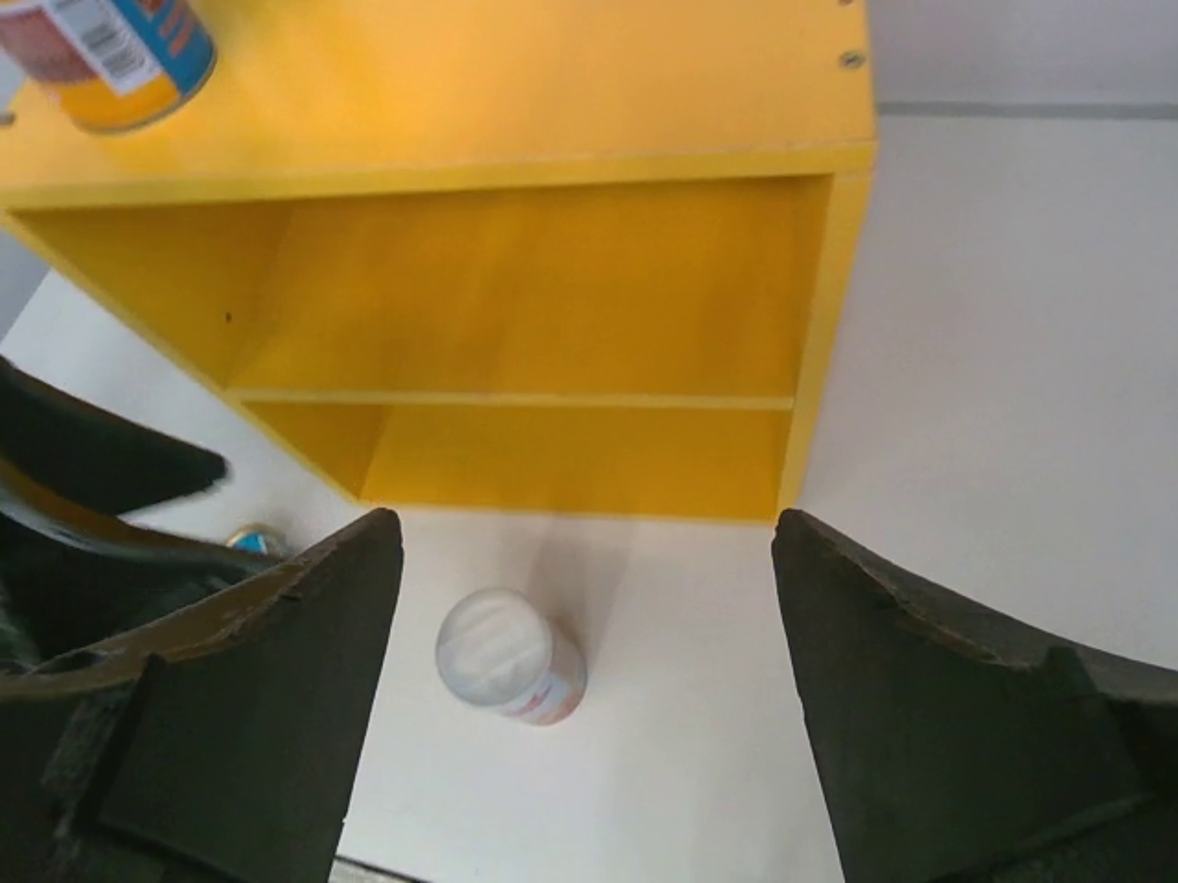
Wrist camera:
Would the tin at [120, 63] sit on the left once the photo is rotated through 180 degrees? No
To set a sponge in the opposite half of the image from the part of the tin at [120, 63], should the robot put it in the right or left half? Right
